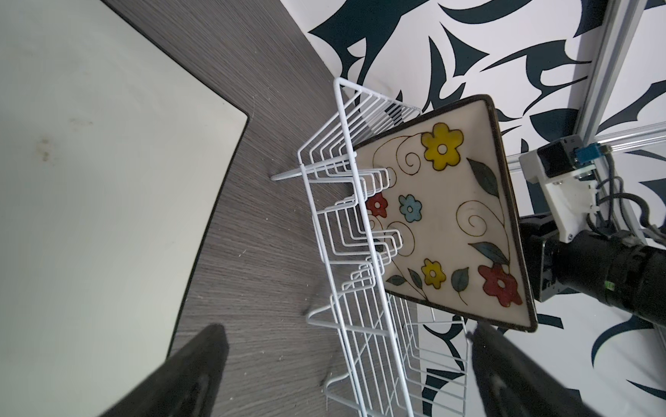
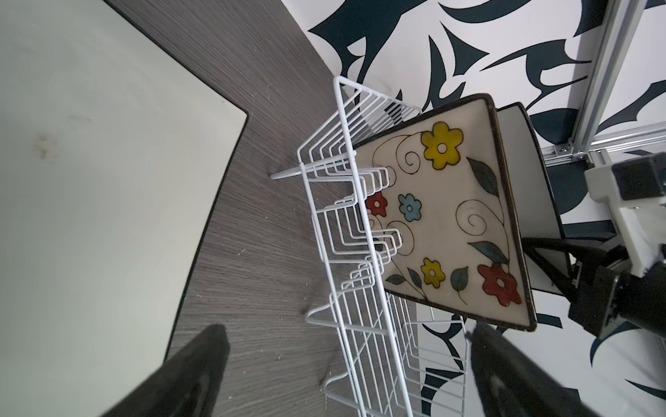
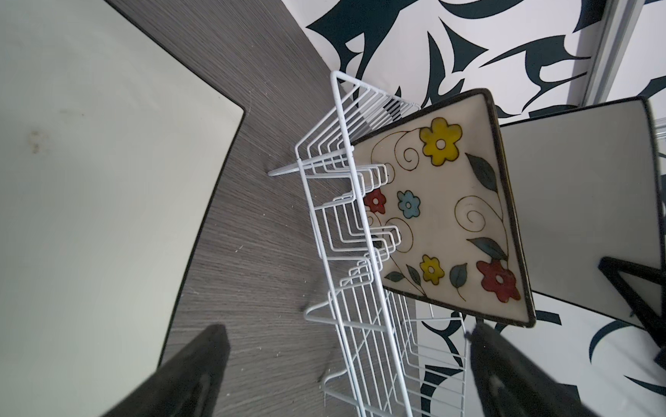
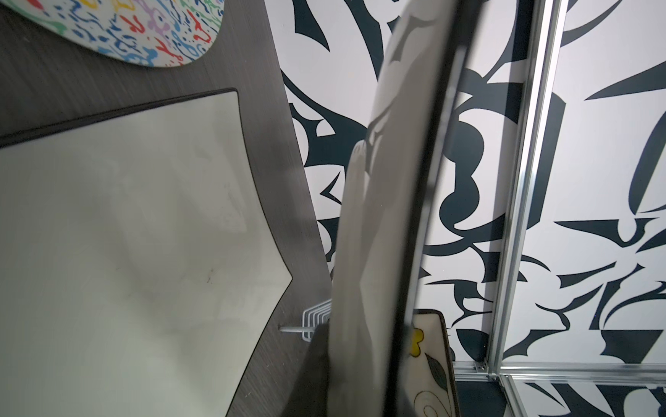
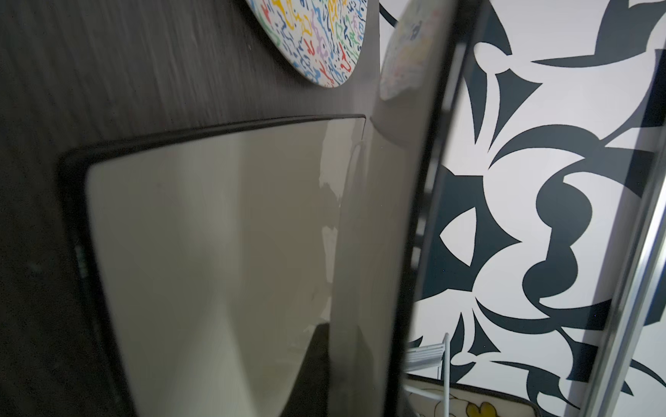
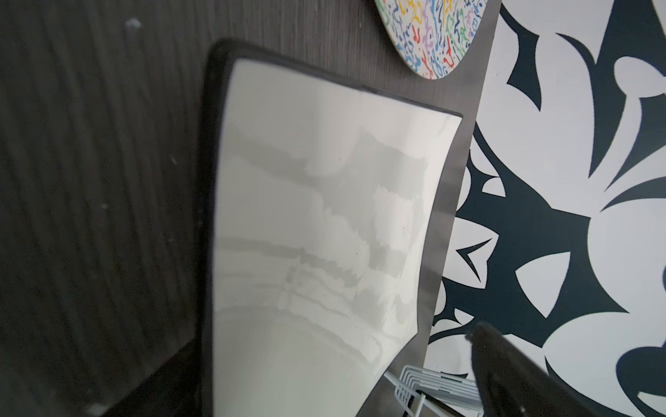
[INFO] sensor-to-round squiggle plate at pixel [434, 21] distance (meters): 0.186
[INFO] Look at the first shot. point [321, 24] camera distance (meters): 0.395
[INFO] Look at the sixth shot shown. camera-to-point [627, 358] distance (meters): 0.369
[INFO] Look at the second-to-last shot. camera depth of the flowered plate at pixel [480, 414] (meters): 0.322
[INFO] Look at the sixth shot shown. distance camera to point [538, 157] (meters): 0.371
